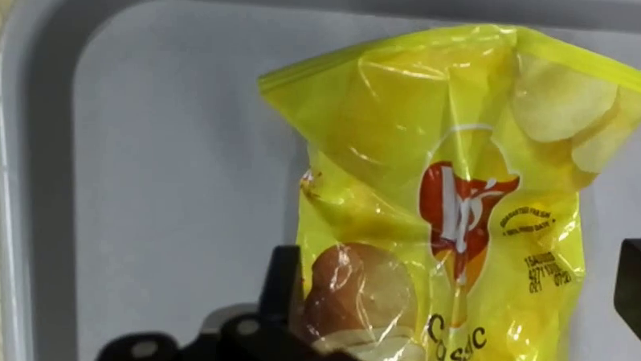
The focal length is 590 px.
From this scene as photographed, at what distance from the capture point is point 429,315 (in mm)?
188

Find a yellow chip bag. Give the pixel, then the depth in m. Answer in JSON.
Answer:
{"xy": [473, 214], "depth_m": 0.183}

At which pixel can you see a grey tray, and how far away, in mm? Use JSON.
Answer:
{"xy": [169, 117], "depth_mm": 216}

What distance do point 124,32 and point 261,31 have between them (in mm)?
48

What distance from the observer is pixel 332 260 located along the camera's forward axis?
0.197 m

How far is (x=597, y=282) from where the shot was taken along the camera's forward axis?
228 mm

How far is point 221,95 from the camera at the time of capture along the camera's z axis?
0.215m

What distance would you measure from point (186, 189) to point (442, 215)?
9.6 centimetres

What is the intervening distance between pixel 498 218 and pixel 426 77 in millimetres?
52

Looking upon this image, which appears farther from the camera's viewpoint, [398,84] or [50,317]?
[50,317]

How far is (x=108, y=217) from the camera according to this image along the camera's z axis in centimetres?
22.2

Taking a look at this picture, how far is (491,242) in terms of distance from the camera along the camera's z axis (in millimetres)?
188

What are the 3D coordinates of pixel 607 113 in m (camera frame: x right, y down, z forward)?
(0.091, -0.021, 0.182)

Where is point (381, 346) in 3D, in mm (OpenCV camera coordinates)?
(20, 55, 191)

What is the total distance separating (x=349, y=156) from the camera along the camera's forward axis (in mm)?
185

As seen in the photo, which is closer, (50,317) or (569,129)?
(569,129)

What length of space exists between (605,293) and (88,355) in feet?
0.674

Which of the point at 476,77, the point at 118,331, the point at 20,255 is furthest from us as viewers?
the point at 118,331

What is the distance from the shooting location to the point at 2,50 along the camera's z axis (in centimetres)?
19.7
